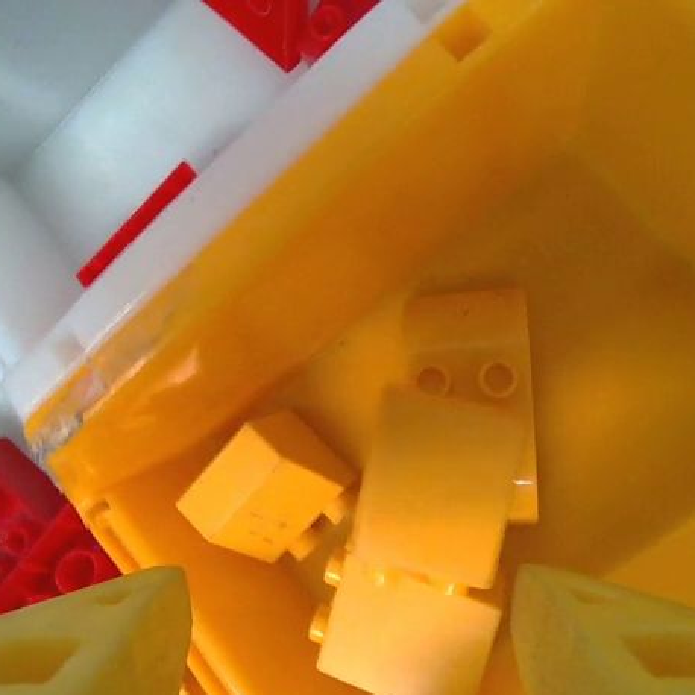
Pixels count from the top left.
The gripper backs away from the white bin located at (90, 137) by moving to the right.
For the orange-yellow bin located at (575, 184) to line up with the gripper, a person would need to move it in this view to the left.
